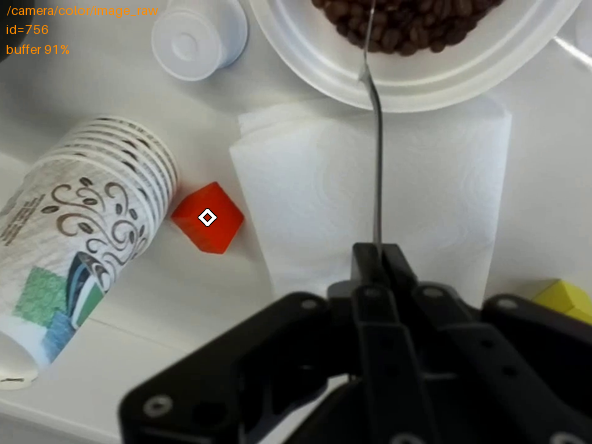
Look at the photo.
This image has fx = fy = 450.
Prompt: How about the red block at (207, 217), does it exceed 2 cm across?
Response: yes

